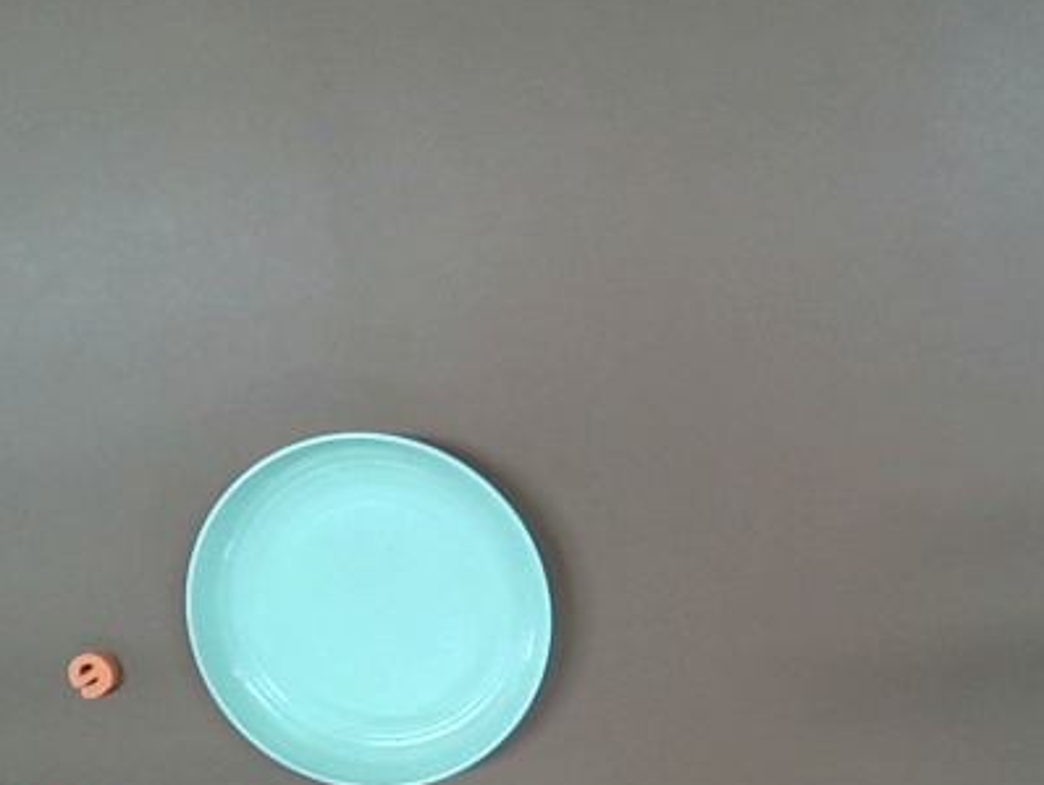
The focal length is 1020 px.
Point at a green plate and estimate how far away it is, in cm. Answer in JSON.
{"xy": [373, 615], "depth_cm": 56.5}
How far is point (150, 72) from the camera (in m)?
0.522
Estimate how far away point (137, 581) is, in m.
0.575
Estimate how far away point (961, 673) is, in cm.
56.5
